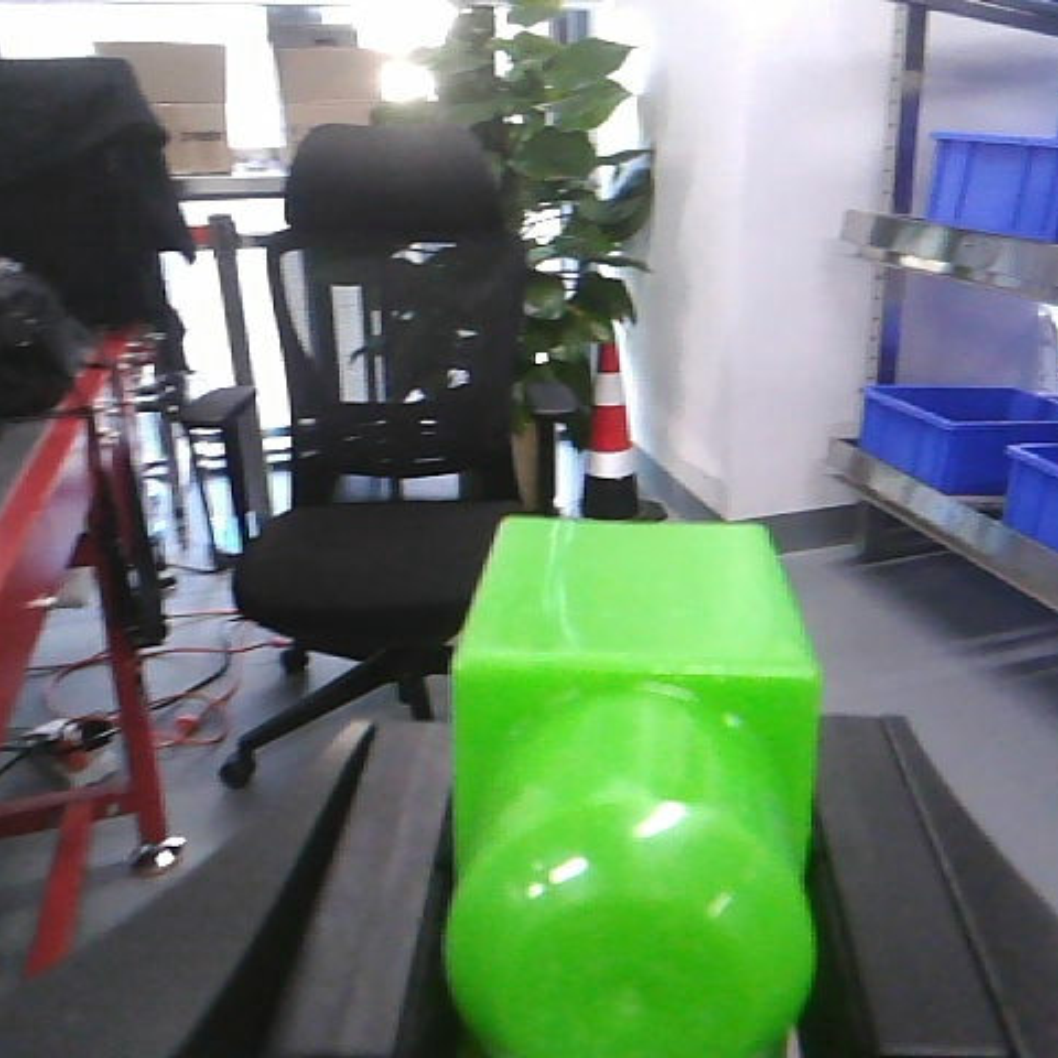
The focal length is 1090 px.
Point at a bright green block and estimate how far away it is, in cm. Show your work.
Pixel: (635, 673)
Opposite edges: (456, 786), (808, 795)
Size in pixels = √((808 - 456)² + (795 - 786)²) = 352 px
Real size ≈ 2.8 cm
Distance from the camera = focal length · real size / size in pixels = 1090 · 2.8 / 352 = 8.7 cm
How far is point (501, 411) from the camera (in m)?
2.024
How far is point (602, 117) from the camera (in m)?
2.812
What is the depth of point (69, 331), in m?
1.474
